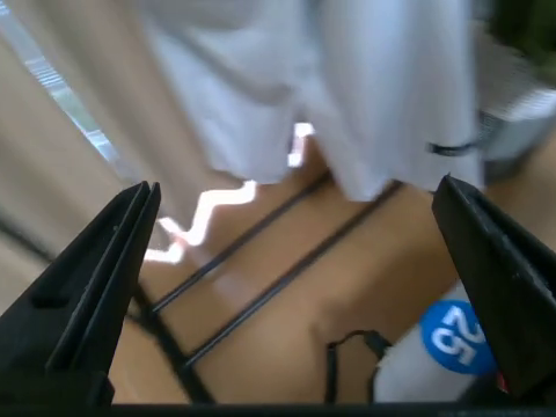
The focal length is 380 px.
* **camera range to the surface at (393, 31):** 43.1 cm.
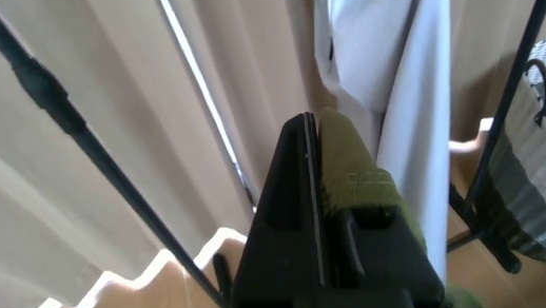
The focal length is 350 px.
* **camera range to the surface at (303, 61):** 74.7 cm.
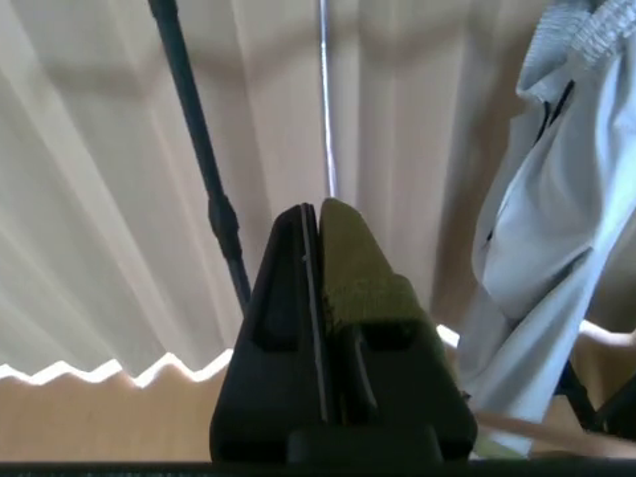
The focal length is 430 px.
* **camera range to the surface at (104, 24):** 56.8 cm.
